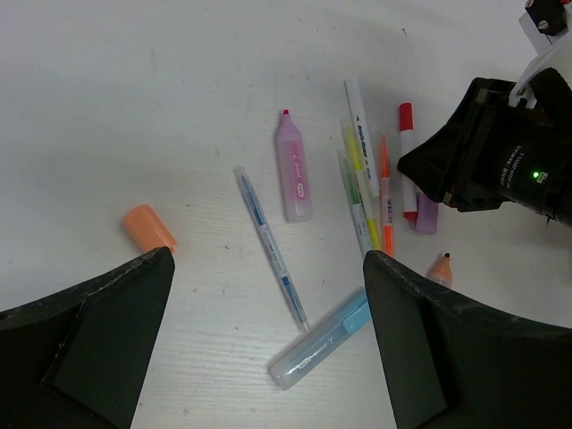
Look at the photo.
Query: For a 5 cm opening, is the pink highlighter narrow enough?
Result: Yes
Query: How long is the pink highlighter? Use a full sentence.
Result: The object referred to as the pink highlighter is roughly 10.2 cm long.
Query: What's the distance to the light-blue marker near (324, 339) from the camera position? Use a full sentence.
Result: The light-blue marker near (324, 339) appears at a camera distance of 30.6 cm.
